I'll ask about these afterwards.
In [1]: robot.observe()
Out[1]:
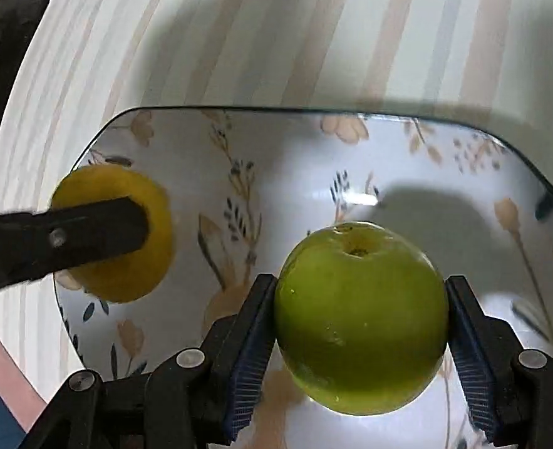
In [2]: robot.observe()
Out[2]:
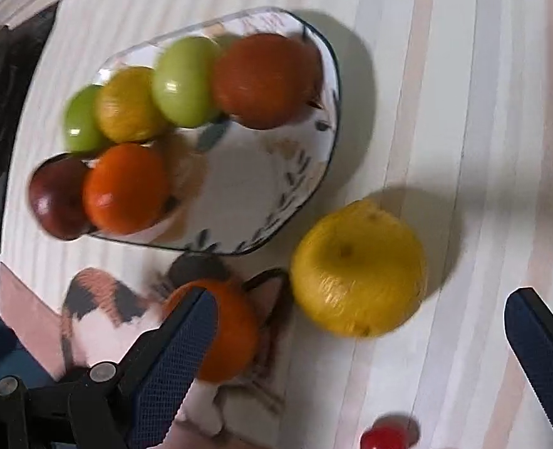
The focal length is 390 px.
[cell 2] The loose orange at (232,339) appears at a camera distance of 8.3 inches.
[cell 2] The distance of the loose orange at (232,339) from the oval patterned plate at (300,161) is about 4.3 inches.
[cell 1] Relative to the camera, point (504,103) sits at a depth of 5.2 inches.
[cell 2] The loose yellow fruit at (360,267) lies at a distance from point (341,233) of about 0.7 inches.
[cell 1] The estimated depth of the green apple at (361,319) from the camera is 3.5 inches.
